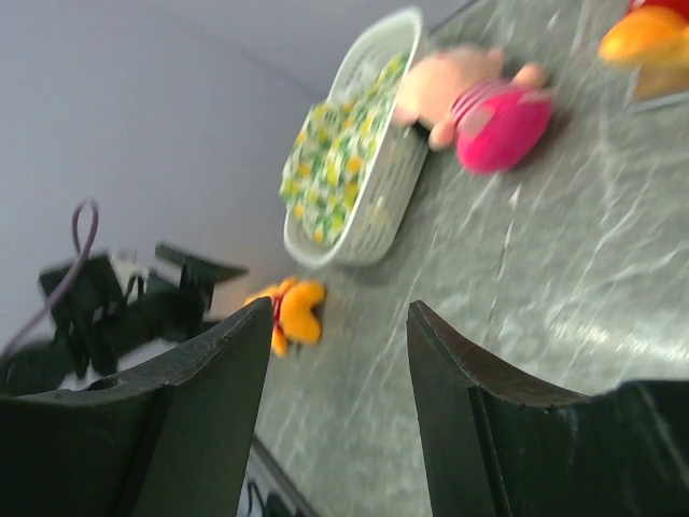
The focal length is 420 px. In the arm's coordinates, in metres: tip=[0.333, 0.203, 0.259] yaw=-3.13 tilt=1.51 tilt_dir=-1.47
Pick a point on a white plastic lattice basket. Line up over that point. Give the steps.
White plastic lattice basket: at (367, 237)
Spot straight below the gripper: (683, 406)
Error right in the picture ≈ -0.241 m
Error up in the picture ≈ 0.250 m
Picture right, in the arm's axes = (cos(yaw), sin(yaw)) = (cos(-3.13), sin(-3.13)) = (-1.000, -0.012)
Picture up, in the arm's axes = (-sin(yaw), cos(yaw)) = (0.012, -1.000)
Move = error right × picture right + error up × picture up = -0.241 × (-1.000, -0.012) + 0.250 × (0.012, -1.000) = (0.244, -0.247) m
Target = tip + move = (0.333, 0.203) + (0.244, -0.247) = (0.577, -0.044) m
Length of the move = √(0.244² + (-0.247)²) = 0.347 m
Lined up before the move (within 0.02 m)? 0.347 ≥ 0.02, so no
